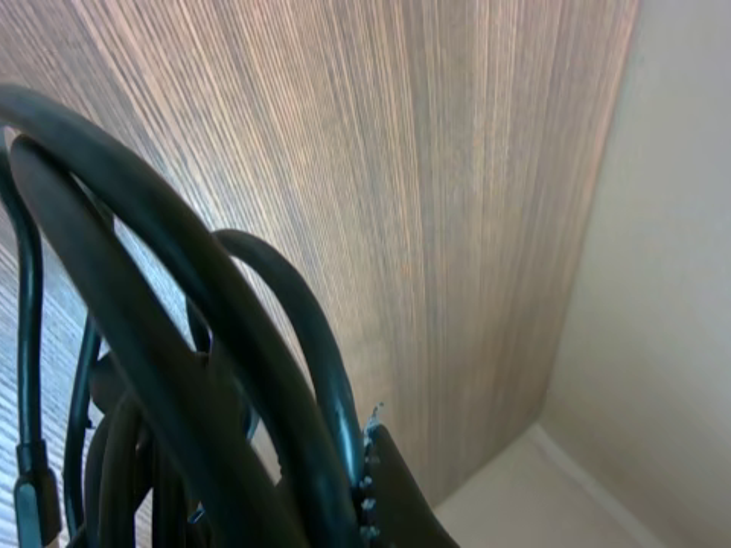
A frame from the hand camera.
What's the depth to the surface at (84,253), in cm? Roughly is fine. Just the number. 6
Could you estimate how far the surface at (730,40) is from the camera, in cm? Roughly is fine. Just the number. 36
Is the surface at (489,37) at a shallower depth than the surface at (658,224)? yes
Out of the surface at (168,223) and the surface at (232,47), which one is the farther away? surface at (232,47)
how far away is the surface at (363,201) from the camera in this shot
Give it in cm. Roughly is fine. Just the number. 34
